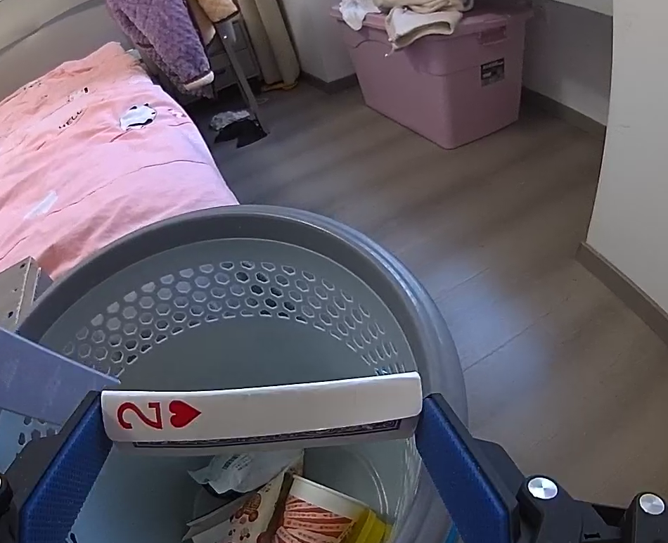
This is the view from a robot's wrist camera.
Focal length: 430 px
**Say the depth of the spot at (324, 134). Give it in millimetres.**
1696

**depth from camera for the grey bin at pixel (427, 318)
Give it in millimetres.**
175

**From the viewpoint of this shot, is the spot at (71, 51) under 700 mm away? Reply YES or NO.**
NO.

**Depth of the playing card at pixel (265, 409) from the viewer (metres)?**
0.103

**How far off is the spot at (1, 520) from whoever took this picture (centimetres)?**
5.1

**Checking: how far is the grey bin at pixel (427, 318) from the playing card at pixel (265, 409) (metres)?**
0.092

